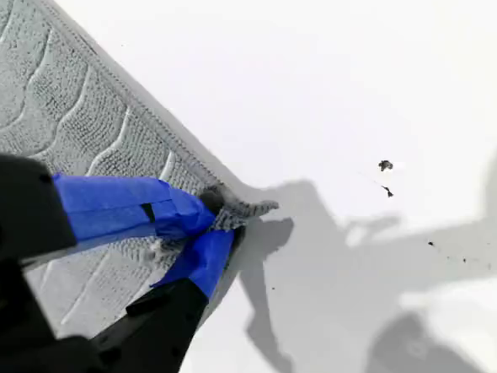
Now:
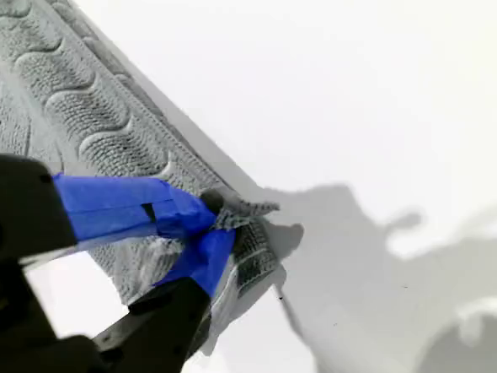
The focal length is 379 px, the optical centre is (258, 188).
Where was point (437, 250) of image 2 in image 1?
out of view
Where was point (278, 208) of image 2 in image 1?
moved
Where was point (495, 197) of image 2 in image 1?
out of view
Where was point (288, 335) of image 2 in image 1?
out of view
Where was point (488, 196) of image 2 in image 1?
out of view
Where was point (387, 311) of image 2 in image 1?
out of view
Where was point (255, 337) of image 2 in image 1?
out of view
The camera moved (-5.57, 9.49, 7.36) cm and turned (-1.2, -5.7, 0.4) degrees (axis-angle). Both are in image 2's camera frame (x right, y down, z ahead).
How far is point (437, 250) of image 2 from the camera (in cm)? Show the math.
Match in image 1: out of view, so can't triangulate
Estimated depth ≈ 11.9 cm
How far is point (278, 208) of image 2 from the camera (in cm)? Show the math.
Match in image 1: it moved, so can't triangulate
Estimated depth ≈ 14.4 cm
